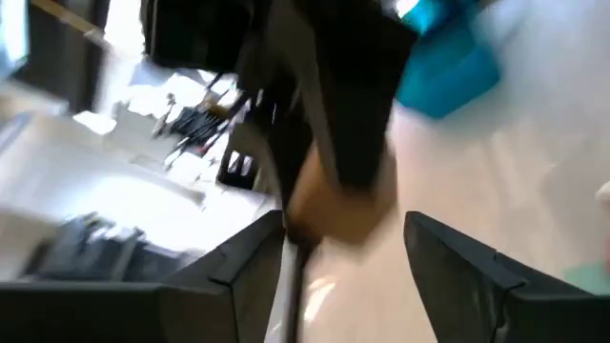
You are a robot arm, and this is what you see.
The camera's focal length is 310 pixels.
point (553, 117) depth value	0.295 m
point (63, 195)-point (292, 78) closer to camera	point (292, 78)
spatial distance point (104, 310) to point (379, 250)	0.408 m
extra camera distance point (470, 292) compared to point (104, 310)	0.032 m
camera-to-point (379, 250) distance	0.416 m
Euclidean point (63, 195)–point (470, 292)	4.098 m
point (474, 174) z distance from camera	0.343 m
